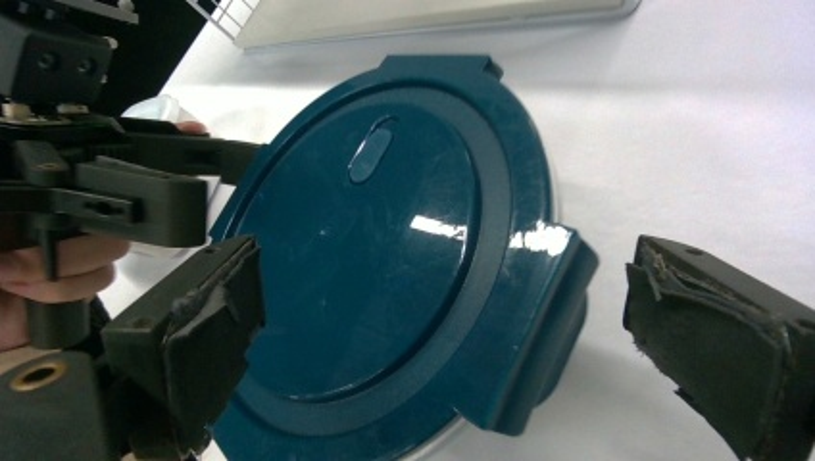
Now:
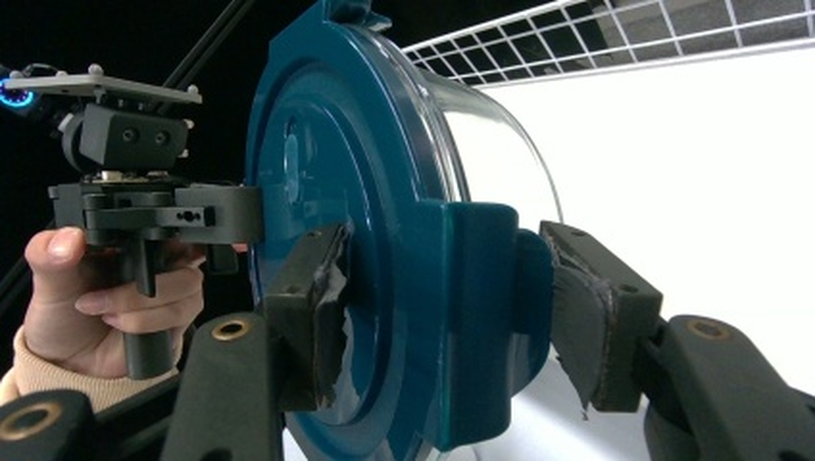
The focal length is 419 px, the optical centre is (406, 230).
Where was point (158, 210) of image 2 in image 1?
moved
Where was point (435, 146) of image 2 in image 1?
moved
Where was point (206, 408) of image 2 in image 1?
on the gripper
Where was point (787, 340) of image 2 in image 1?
out of view
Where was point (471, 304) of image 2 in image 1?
moved
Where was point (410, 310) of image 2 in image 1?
moved
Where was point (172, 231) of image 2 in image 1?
moved
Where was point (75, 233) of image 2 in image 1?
out of view
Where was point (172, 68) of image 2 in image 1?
out of view
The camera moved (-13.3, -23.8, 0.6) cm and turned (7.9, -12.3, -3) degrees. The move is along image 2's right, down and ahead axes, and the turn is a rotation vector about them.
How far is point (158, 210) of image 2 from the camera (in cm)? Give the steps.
In image 1: it moved, so can't triangulate
Depth ~ 17.8 cm
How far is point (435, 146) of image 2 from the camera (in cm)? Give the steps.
In image 1: it moved, so can't triangulate
Depth ~ 8.3 cm
